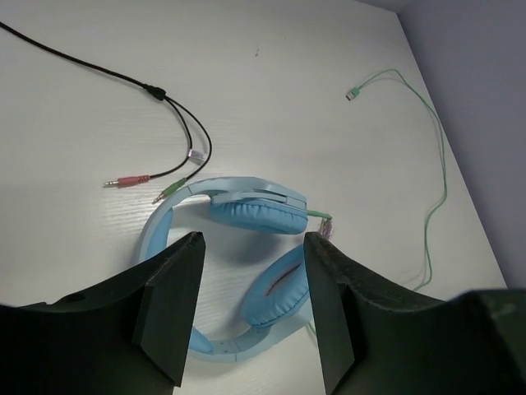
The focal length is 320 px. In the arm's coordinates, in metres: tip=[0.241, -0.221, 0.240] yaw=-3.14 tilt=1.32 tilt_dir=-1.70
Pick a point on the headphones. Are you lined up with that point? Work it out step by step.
Headphones: pixel (252, 203)
Spot straight below the gripper: (159, 293)
Offset right in the picture ≈ 0.067 m
Offset up in the picture ≈ 0.084 m
Picture right, in the arm's axes = (cos(yaw), sin(yaw)) = (cos(-3.14), sin(-3.14)) = (-1.000, -0.002)
Picture up, in the arm's axes = (-sin(yaw), cos(yaw)) = (0.002, -1.000)
Move = offset right · picture right + offset up · picture up = 0.067 · (-1.000, -0.002) + 0.084 · (0.002, -1.000) = (-0.067, -0.084) m
Goal = tip + move = (0.241, -0.221) + (-0.067, -0.084) = (0.174, -0.305) m
Length of the move = √((-0.067)² + (-0.084)²) = 0.107 m
Lined up (within 0.02 m)? 0.107 ≥ 0.02, so no
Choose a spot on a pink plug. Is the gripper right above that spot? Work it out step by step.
Pink plug: pixel (125, 181)
Spot straight below the gripper: (159, 293)
Offset right in the picture ≈ -0.053 m
Offset up in the picture ≈ 0.117 m
Picture right, in the arm's axes = (cos(yaw), sin(yaw)) = (cos(-3.14), sin(-3.14)) = (-1.000, -0.002)
Picture up, in the arm's axes = (-sin(yaw), cos(yaw)) = (0.002, -1.000)
Move = offset right · picture right + offset up · picture up = -0.053 · (-1.000, -0.002) + 0.117 · (0.002, -1.000) = (0.053, -0.117) m
Goal = tip + move = (0.241, -0.221) + (0.053, -0.117) = (0.294, -0.338) m
Length of the move = √(0.053² + (-0.117)²) = 0.128 m
Lined up (within 0.02 m)? 0.128 ≥ 0.02, so no
